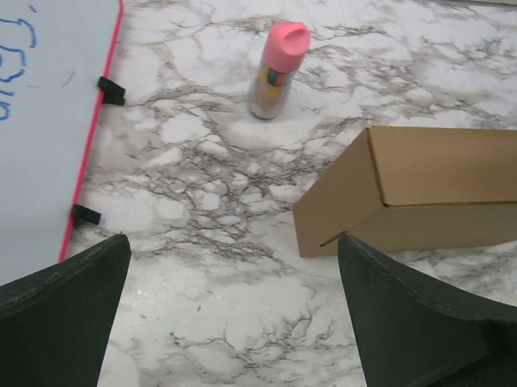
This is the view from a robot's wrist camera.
To be level with the pink cap, the gripper must still advance 24.6 centimeters.
For the fingertips to be even with the whiteboard at [7, 58], the arm must advance 21.6 centimeters.
The remaining forward travel before the fingers are even with the box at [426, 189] is 7.2 centimeters.
Seen from the wrist camera, the box is offset from the fingertips by 12.6 centimeters to the right.
The lateral shift required before the jaws line up with the pink cap is 4.6 centimeters to the right.
